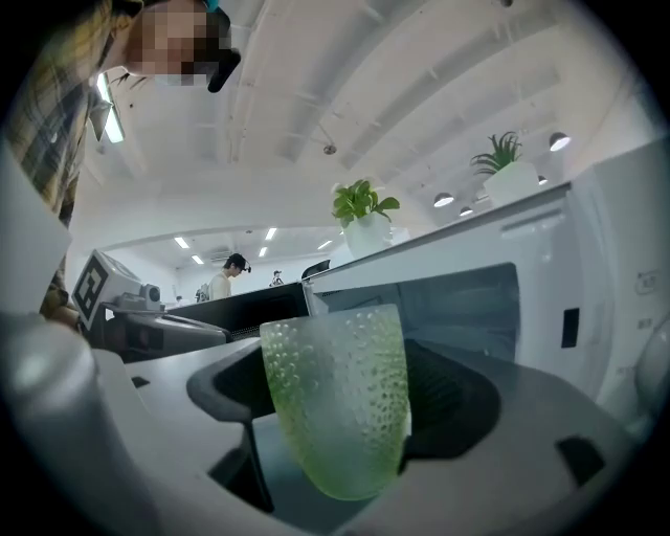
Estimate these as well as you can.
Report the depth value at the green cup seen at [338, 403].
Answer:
~0.082 metres
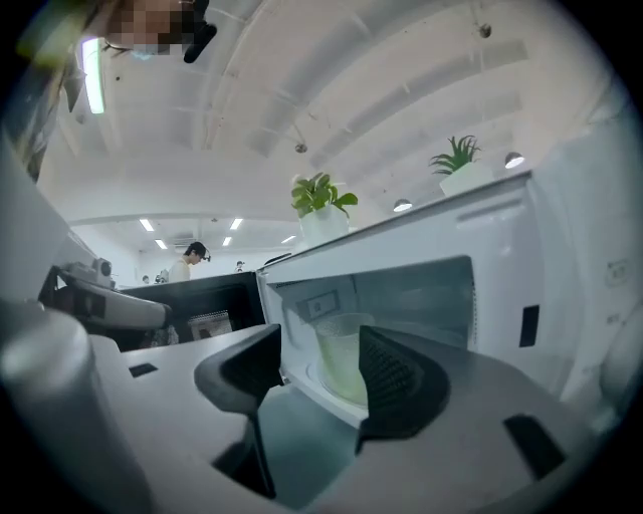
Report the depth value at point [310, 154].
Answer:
~3.199 metres
